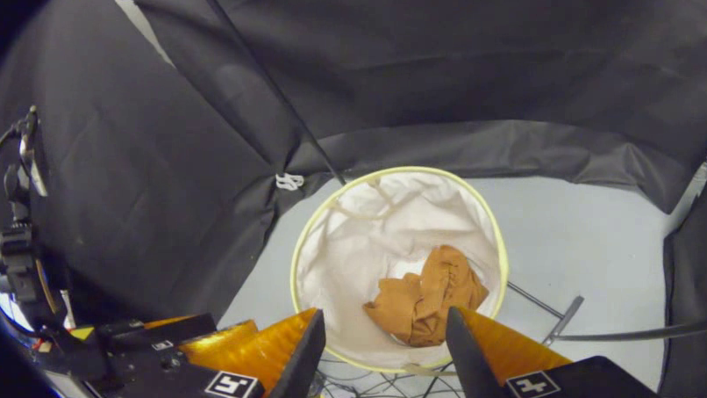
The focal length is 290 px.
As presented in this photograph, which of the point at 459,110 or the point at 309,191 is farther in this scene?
the point at 309,191

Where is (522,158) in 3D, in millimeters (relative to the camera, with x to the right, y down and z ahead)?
(533, -150, 773)

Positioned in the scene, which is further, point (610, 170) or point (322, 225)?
point (610, 170)

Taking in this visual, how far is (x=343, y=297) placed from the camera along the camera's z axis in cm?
49.3

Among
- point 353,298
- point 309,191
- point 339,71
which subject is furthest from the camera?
point 309,191

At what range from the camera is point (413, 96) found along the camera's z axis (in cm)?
67.3

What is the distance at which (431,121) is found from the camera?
74.1 cm

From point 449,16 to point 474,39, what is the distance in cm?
8.6

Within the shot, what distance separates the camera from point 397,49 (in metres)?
0.560

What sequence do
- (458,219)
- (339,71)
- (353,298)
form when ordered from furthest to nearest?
(339,71) > (353,298) > (458,219)

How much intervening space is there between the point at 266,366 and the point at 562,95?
0.833 m

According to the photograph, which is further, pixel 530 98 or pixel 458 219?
pixel 530 98

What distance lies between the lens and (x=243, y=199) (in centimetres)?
108.4

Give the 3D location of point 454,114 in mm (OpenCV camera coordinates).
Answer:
(272, -264, 702)

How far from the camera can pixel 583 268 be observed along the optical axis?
0.559 meters

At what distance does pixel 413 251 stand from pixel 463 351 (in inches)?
18.57

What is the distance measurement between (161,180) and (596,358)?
1.188 metres

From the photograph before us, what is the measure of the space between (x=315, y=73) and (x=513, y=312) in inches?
34.39

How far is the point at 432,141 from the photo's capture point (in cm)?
81.7

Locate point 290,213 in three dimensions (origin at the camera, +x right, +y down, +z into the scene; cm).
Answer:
(-25.4, 6.3, 111.4)

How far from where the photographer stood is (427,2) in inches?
17.31

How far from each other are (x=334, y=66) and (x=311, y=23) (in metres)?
0.141

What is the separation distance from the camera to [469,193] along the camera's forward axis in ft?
1.129
